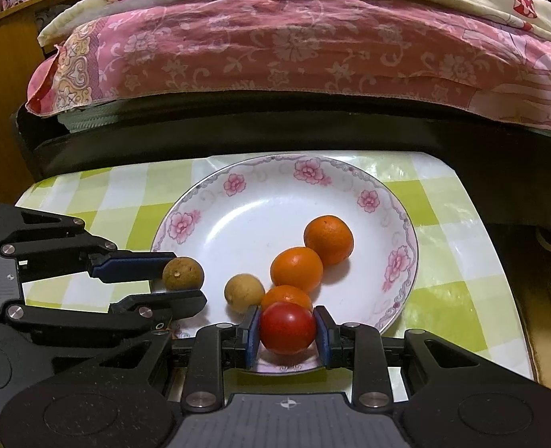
- camera-to-plate @ (402, 239) distance: 183 millimetres.
- nearest to cam (the point at (138, 13)|the point at (429, 270)): The point at (429, 270).
- the point at (451, 190) rearward offset from the point at (469, 361): 183 millimetres.
- viewer distance to the point at (494, 277): 180 millimetres.
- depth of the point at (197, 19): 238 millimetres.
- dist the point at (469, 361) to the plate @ (402, 239): 129 millimetres.
- d(the point at (429, 270), the point at (451, 190)): 97 millimetres.
- sensor-to-point at (405, 139) distance: 278 millimetres.
